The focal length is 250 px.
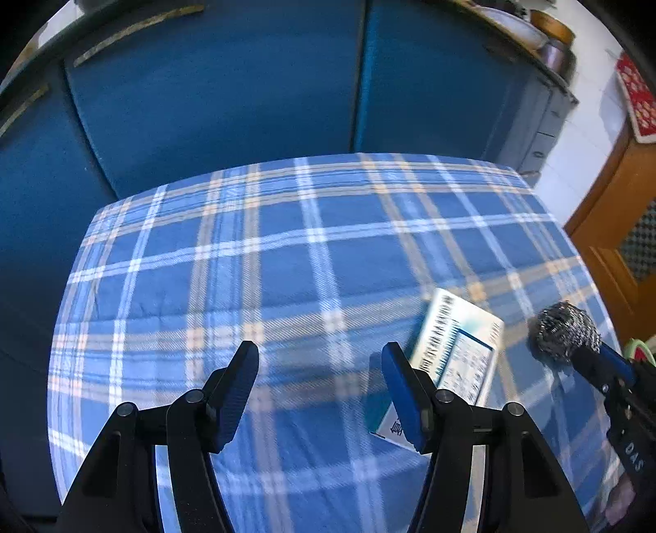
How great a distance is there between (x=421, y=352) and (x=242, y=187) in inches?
7.76

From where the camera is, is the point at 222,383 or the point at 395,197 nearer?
the point at 222,383

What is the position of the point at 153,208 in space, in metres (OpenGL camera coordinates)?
(-0.167, 0.070, -0.203)

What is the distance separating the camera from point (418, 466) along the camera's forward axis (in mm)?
101

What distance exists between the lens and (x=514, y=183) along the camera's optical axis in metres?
0.247

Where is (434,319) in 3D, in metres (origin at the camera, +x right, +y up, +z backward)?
(0.060, -0.021, -0.126)

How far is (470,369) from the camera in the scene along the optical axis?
11.0cm

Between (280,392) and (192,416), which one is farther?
(280,392)

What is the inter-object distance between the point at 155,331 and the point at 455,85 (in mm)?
591

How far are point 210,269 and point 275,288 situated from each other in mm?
51

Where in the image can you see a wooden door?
(614,245)

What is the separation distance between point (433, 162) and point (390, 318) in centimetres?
20.6

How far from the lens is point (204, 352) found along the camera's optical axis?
0.134 metres

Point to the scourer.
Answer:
(563,330)

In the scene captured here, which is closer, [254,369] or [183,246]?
[254,369]

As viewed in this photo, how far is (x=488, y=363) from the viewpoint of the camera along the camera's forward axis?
111 millimetres

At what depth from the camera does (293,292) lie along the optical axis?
0.516 ft

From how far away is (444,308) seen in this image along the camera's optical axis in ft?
0.424

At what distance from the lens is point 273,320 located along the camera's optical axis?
14.7 centimetres
